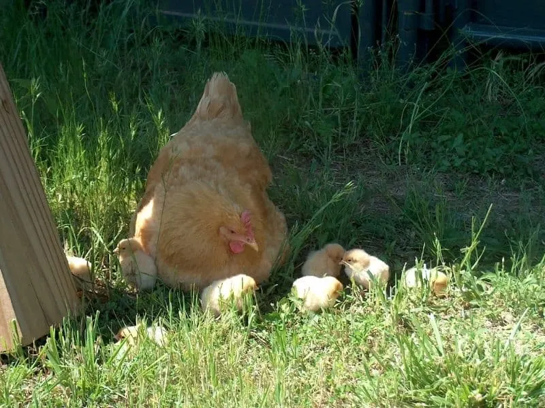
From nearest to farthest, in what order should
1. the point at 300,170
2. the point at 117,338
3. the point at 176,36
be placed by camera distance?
the point at 117,338, the point at 300,170, the point at 176,36

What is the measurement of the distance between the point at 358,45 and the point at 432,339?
2.82 meters

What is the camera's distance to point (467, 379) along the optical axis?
2621 mm

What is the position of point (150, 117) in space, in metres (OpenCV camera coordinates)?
(-0.82, -0.58, 4.92)

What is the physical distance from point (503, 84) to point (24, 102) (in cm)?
325

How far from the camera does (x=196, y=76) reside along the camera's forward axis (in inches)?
209

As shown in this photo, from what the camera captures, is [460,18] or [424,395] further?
[460,18]

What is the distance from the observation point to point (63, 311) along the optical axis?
310cm

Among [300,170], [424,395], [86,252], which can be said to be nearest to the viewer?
[424,395]

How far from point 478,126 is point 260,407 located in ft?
9.60

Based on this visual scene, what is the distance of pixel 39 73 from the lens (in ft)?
16.5

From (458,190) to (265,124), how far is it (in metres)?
1.33

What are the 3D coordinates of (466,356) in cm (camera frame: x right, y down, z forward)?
(74, 58, 277)

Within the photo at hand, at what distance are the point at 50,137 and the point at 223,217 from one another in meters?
1.66

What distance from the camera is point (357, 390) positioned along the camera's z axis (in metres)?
2.75

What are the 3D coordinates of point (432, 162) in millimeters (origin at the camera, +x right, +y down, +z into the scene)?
(1031, -270, 4715)

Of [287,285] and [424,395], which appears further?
[287,285]

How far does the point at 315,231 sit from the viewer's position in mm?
3977

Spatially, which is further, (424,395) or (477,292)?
(477,292)

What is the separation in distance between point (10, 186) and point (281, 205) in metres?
1.75

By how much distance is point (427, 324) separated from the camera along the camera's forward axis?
126 inches

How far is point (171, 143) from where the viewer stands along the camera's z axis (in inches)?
154

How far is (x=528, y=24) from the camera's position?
5090mm
